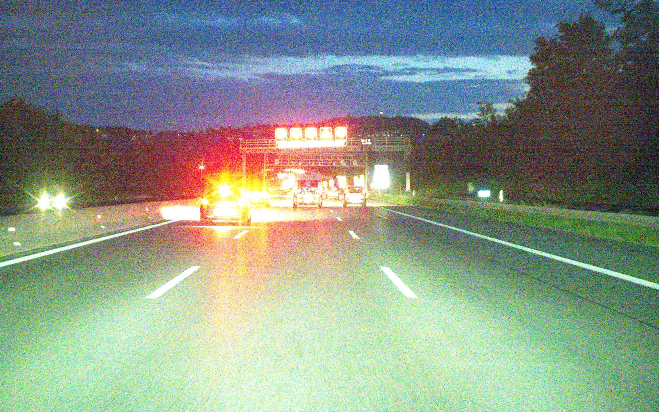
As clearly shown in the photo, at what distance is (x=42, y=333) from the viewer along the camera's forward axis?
11.9m

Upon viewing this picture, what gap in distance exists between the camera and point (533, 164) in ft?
238

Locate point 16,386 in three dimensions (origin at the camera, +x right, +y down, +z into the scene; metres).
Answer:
(-2.33, 1.38, 8.84)

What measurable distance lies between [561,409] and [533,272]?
42.4 ft

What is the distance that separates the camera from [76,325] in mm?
12448

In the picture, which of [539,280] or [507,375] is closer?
[507,375]

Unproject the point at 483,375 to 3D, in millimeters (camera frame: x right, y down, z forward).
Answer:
(1255, 1388, 9479)

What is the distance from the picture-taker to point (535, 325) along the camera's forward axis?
42.4ft

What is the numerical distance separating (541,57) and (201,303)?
170ft

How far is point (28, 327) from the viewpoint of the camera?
40.3 ft

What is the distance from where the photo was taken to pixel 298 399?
838cm

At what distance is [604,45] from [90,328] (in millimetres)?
54866

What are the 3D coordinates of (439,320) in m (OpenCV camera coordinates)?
(1.27, 1.33, 13.31)

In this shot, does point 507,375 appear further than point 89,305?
No

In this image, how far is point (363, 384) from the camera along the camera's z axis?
29.9 feet

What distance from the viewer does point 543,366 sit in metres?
10.0

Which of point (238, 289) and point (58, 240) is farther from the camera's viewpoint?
point (58, 240)

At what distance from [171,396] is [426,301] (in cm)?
729

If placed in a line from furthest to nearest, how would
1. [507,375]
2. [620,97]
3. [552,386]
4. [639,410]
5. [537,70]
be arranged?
[537,70], [620,97], [507,375], [552,386], [639,410]

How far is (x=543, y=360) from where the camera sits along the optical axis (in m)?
10.3

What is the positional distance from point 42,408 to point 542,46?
59.2 metres

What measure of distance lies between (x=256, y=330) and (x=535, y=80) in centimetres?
5464

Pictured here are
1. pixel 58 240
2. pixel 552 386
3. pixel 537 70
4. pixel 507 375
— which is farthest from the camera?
pixel 537 70
